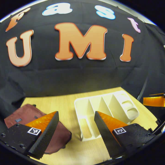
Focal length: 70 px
How do the table near <65, 103> and the schoolbag near <29, 114> compare, which is closer to the camera? The closer one is the schoolbag.
How do pixel <85, 92> and pixel <45, 94> compare, which is closer to the camera? The closer one is pixel <45, 94>.
Find which of pixel <59, 106> and pixel <88, 89> lies farther from the camera. I'd go with pixel <88, 89>.
how about pixel <131, 60>, is it farther than 0.9 metres from the camera
Yes or no? No
